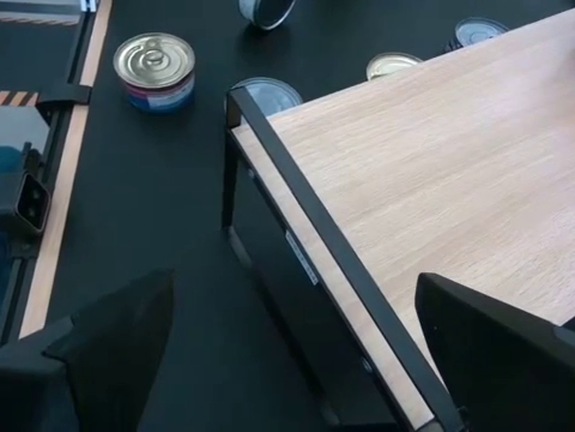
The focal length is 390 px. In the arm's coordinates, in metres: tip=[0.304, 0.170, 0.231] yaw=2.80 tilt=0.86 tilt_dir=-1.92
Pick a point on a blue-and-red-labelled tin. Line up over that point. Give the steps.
Blue-and-red-labelled tin: pixel (153, 55)
Spot straight below the gripper: (272, 381)
Offset right in the picture ≈ -0.132 m
Offset up in the picture ≈ 0.327 m
Picture right, in the arm's axes = (cos(yaw), sin(yaw)) = (cos(2.80), sin(2.80)) = (-0.942, 0.335)
Picture up, in the arm's axes = (-sin(yaw), cos(yaw)) = (-0.335, -0.942)
Move = offset right × picture right + offset up × picture up = -0.132 × (-0.942, 0.335) + 0.327 × (-0.335, -0.942) = (0.015, -0.352) m
Target = tip + move = (0.304, 0.170) + (0.015, -0.352) = (0.319, -0.182) m
Distance to move = √(0.015² + (-0.352)²) = 0.352 m
Already lined up (within 0.02 m)? 0.352 ≥ 0.02, so no
